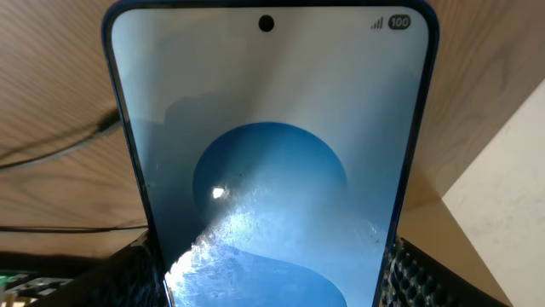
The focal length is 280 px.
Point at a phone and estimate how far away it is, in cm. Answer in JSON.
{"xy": [271, 89], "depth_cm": 6.5}
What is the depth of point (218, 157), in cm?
7.2
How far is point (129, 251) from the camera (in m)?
0.08
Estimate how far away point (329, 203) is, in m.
0.08
